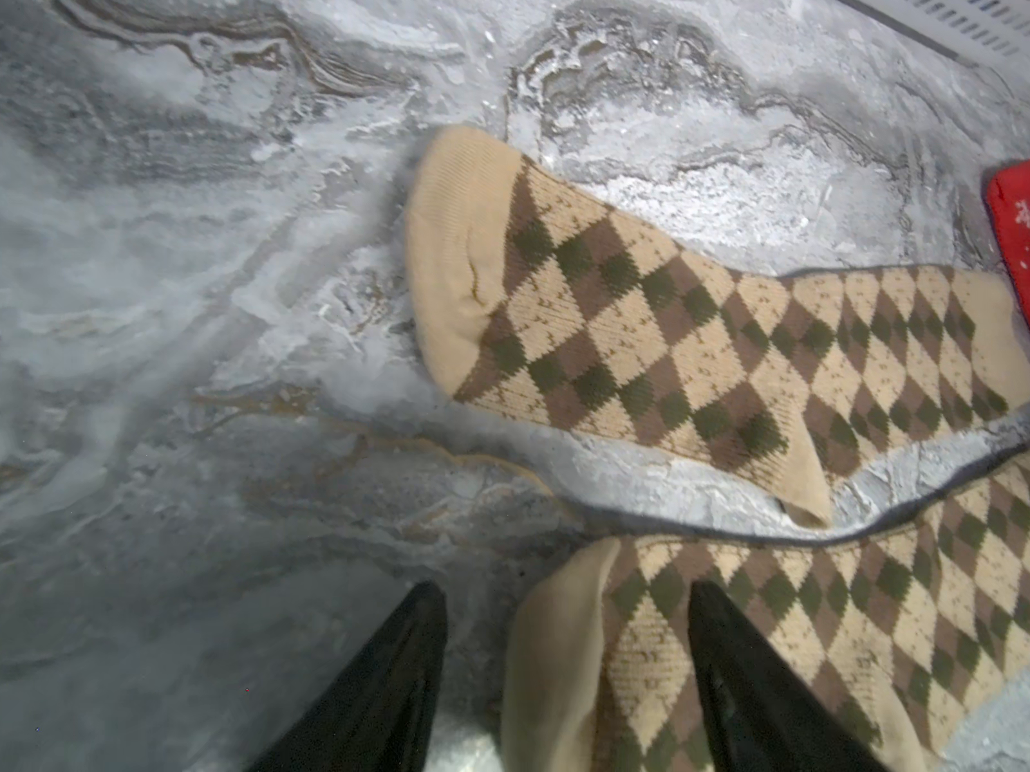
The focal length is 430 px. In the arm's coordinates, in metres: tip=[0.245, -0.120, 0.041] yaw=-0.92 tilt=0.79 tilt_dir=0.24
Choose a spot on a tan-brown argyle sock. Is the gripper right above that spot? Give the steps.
Tan-brown argyle sock: at (580, 325)
Going straight down, the gripper lands at: (528, 580)
Gap right in the image: about 0.015 m
Gap up in the image: about 0.073 m
Image right, in the arm's axes = (cos(yaw), sin(yaw)) = (cos(-0.92), sin(-0.92)) = (0.606, -0.796)
Image up, in the arm's axes = (-sin(yaw), cos(yaw)) = (0.796, 0.606)
Move = gap right * image right + gap up * image up = 0.015 * (0.606, -0.796) + 0.073 * (0.796, 0.606) = (0.067, 0.032) m
Target = tip + move = (0.245, -0.120) + (0.067, 0.032) = (0.312, -0.088) m
Distance to move = sqrt(0.067^2 + 0.032^2) = 0.074 m
Lined up (within 0.02 m)? 0.074 >= 0.02, so no
